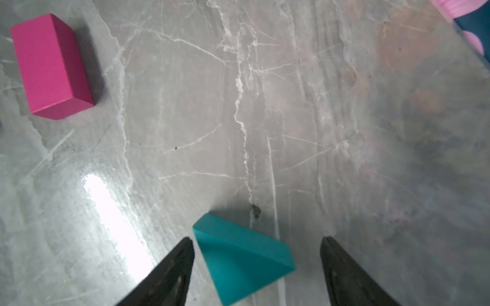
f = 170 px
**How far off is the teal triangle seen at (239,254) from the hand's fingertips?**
0.4 inches

